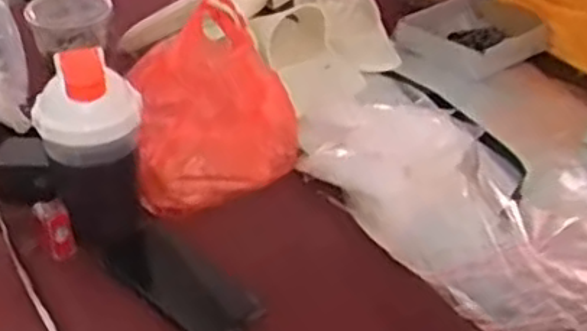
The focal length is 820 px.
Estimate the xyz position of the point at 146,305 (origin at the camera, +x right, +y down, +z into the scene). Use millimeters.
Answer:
(-136, 129, 754)

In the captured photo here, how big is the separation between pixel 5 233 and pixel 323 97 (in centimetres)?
47.9

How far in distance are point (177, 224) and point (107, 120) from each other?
0.16 meters

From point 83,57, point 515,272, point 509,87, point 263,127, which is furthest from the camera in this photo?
point 509,87

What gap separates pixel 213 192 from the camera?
2.920ft

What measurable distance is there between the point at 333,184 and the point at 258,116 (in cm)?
11.4

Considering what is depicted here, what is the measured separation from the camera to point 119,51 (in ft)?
3.95

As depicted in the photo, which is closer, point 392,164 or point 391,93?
point 392,164

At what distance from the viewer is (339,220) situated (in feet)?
2.84

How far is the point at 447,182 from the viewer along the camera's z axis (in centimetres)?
92.0

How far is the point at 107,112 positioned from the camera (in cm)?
76.7

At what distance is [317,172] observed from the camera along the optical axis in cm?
94.9

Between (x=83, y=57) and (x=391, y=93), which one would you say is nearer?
(x=83, y=57)

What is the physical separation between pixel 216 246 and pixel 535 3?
0.75m

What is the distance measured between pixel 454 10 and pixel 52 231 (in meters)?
0.86

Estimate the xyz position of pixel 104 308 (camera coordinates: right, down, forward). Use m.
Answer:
(-0.177, 0.134, 0.761)

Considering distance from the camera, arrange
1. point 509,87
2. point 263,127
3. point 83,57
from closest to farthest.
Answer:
point 83,57 < point 263,127 < point 509,87

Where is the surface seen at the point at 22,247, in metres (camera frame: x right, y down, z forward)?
(-0.279, 0.085, 0.831)

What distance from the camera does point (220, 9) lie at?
3.223ft

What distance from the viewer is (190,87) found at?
0.90 meters

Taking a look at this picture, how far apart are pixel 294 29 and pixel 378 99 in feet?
0.83

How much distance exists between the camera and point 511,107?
3.754 feet
